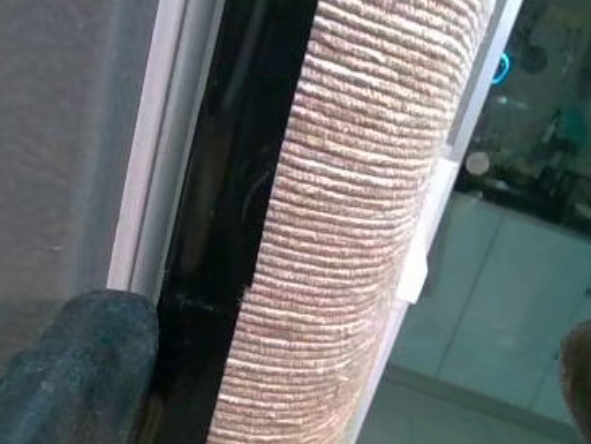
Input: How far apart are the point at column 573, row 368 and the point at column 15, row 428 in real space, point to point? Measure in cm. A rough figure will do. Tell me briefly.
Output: It comes to 7 cm.
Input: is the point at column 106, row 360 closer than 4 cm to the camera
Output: no
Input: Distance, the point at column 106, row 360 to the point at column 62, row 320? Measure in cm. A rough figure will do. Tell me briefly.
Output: Roughly 1 cm.
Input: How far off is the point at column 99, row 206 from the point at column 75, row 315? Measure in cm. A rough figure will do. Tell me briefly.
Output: They're about 2 cm apart.
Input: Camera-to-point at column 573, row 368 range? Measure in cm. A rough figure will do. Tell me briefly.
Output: Roughly 9 cm from the viewpoint.
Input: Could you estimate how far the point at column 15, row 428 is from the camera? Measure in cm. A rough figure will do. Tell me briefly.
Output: The depth is 6 cm.
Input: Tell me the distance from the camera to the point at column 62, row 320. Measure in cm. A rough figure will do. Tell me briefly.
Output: Roughly 8 cm.
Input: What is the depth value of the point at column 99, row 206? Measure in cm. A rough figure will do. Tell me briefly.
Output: 10 cm from the camera.
